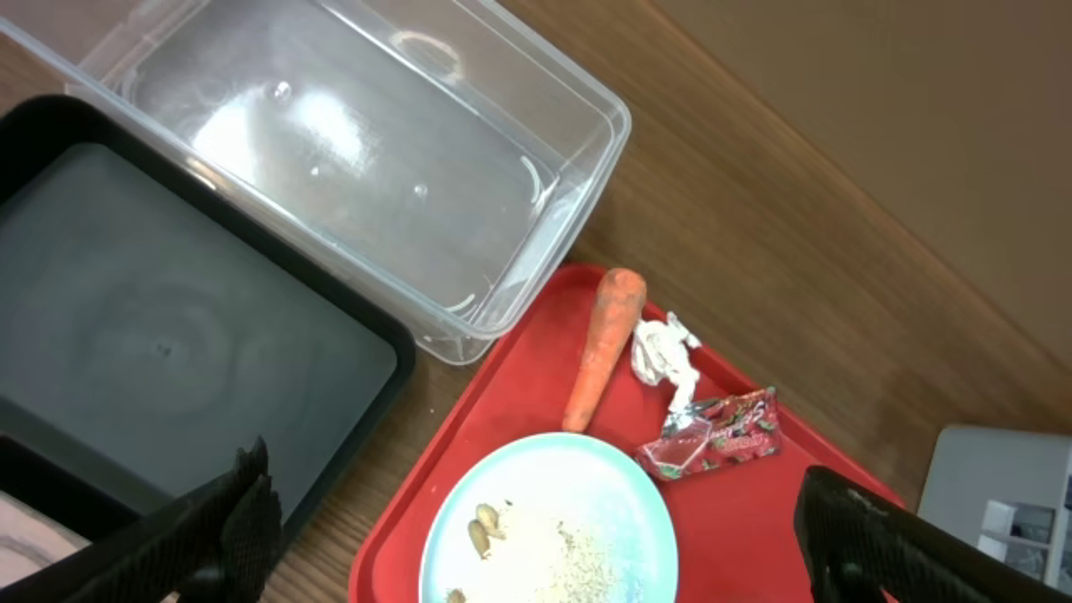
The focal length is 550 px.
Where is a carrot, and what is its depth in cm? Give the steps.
Pixel: (623, 290)
Endpoints: (575, 431), (629, 271)
Apparent size = sqrt((629 - 575)^2 + (431 - 271)^2) = 169 px
Physical size: about 12.2 cm
Distance from the camera = focal length * physical size / apparent size = 550 * 12.2 / 169 = 39.7 cm
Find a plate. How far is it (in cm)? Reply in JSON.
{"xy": [563, 476], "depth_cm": 38.8}
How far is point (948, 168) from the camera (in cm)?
48.8
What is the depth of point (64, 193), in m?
0.334
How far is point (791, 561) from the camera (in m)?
0.444
